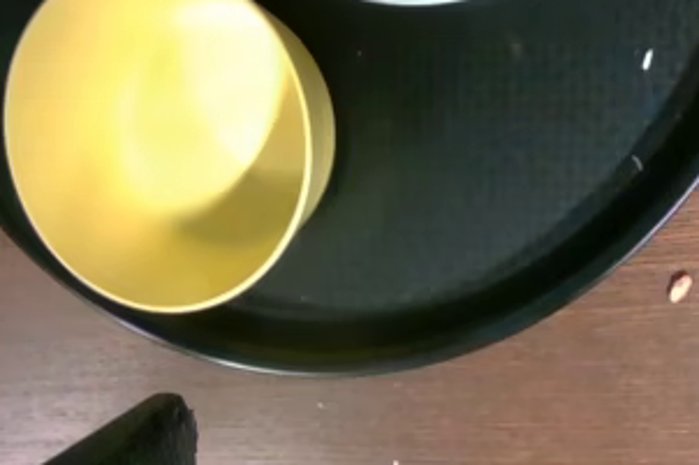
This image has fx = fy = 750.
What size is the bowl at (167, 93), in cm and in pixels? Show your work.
Actual span ≈ 11.5 cm
Edge pixels: (24, 35), (294, 234)
Apparent span = √((294 - 24)² + (234 - 35)²) = 335 px
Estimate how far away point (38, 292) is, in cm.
33.7
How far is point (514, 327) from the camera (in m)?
0.267
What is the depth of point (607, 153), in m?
0.259
